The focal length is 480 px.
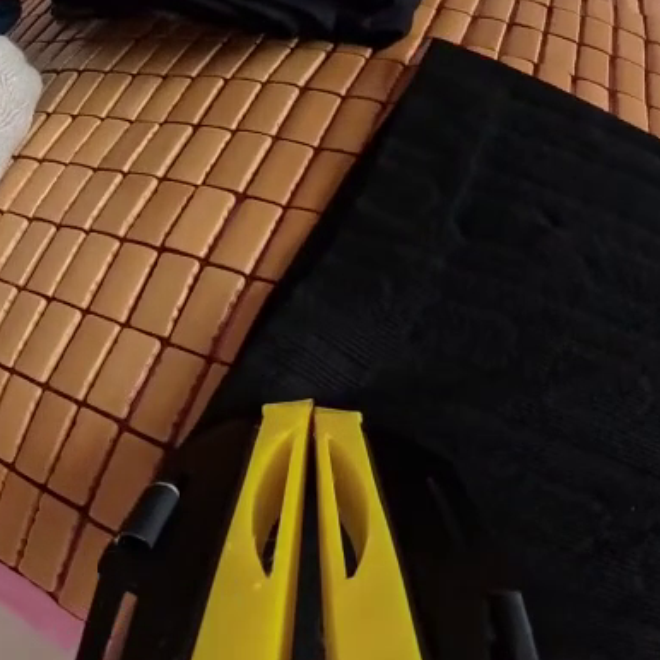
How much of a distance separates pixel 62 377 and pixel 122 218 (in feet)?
0.294

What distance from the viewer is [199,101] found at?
0.273m

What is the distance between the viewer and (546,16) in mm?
300

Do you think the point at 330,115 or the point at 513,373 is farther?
the point at 330,115

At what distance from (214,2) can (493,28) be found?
7.30 inches

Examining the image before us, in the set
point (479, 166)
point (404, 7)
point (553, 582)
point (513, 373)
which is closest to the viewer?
point (553, 582)

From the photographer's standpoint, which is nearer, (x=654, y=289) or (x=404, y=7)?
(x=654, y=289)

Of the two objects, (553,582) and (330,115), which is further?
(330,115)

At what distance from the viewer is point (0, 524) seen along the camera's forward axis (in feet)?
0.590

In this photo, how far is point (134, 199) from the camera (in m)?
0.245

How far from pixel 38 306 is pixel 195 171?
109 mm

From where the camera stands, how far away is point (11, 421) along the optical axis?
0.199 metres

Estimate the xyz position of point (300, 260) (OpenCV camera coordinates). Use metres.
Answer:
(-0.013, -0.031, 0.217)

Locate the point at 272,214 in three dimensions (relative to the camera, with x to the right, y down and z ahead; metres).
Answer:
(-0.028, -0.057, 0.232)

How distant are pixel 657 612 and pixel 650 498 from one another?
4.7 cm

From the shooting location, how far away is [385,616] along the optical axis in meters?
0.066

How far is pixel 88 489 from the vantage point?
183 mm

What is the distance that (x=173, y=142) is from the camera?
26.0 centimetres

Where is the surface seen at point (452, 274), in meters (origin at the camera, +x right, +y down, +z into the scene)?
(0.053, -0.025, 0.205)

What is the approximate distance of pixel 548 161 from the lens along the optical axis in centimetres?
22.8

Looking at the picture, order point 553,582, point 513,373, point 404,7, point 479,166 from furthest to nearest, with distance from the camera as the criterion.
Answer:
point 404,7 > point 479,166 > point 513,373 > point 553,582

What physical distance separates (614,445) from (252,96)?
0.859ft

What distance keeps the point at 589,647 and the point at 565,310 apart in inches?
5.43
